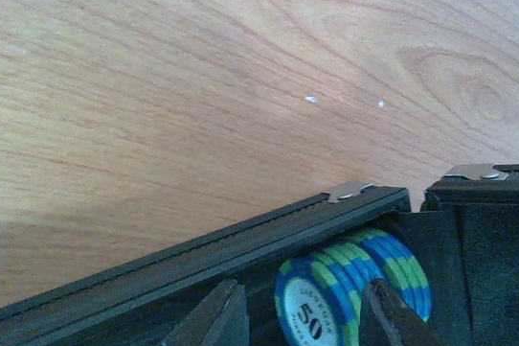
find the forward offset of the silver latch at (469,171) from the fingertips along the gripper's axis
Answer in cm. That'd be 5.0 cm.
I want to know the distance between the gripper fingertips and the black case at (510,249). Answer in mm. 74 mm in a straight line.
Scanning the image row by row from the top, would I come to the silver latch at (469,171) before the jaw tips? Yes.
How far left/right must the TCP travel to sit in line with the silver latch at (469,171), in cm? Maybe 5.9 cm to the right.
